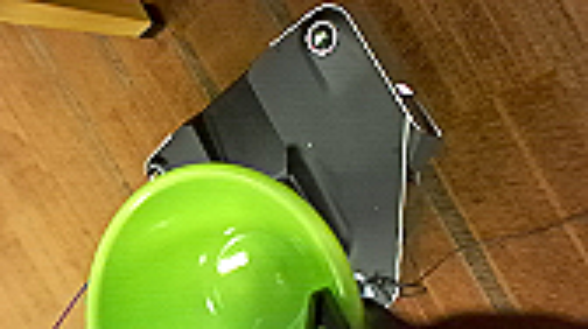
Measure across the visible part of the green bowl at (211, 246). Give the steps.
Actual size ≈ 10.6 cm
Edges: (99, 246), (341, 246)
Size in the image = 341 − 99 = 242 px
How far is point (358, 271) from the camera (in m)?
0.600
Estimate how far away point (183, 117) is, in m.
1.088
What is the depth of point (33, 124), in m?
1.465
